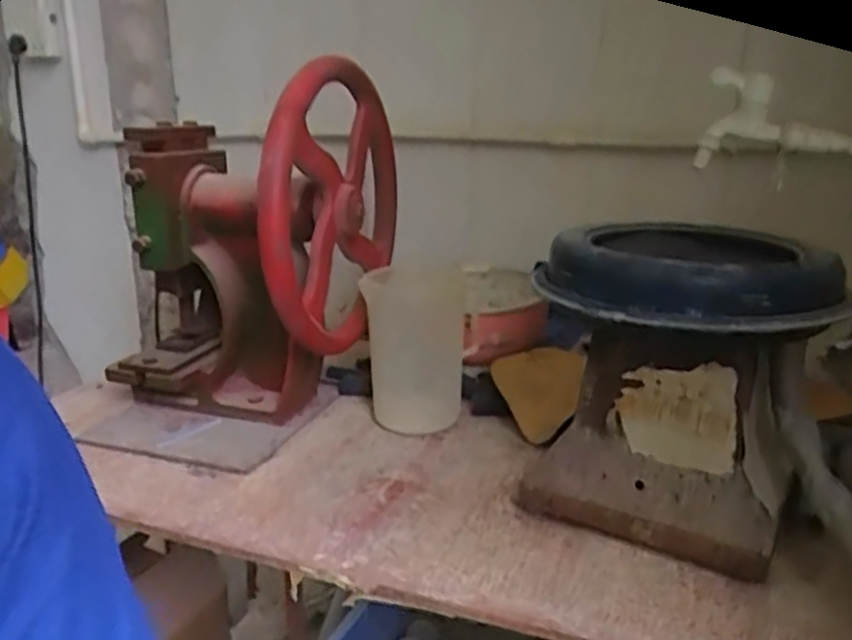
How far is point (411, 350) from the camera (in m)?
0.91
